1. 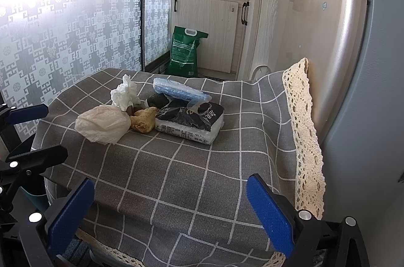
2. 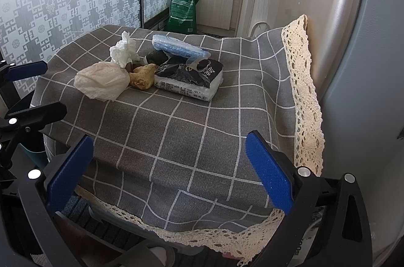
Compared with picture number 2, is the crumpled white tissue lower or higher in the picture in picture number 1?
Lower

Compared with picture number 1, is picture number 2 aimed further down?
Yes

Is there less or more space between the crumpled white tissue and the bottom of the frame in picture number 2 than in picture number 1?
More

